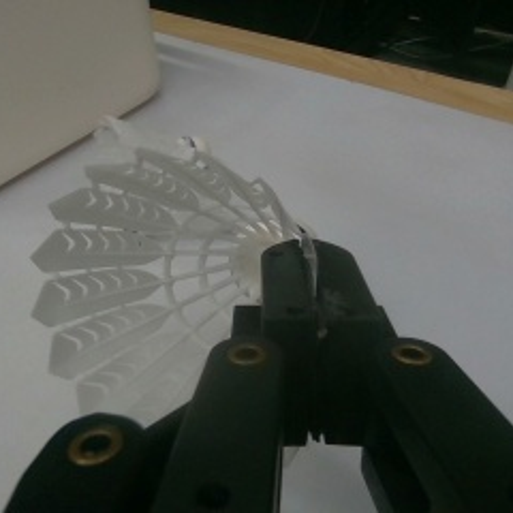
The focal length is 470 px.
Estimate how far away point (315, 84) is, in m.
0.45
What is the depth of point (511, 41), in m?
1.83
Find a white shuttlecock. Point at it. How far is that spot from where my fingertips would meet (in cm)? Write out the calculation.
Where the fingertips would meet: pixel (292, 282), depth ≈ 11.2 cm
White shuttlecock: pixel (150, 253), depth ≈ 16.5 cm
Forward = object depth - fingertip depth = 16.5 - 11.2 = 5.3 cm
Right of the fingertips ≈ -4.6 cm
Down from the fingertips ≈ -0.7 cm
Total distance = √(forward² + right² + down²) = √(5.3² + (-4.6)² + (-0.7)²) = 7.1 cm
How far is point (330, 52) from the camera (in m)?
0.54
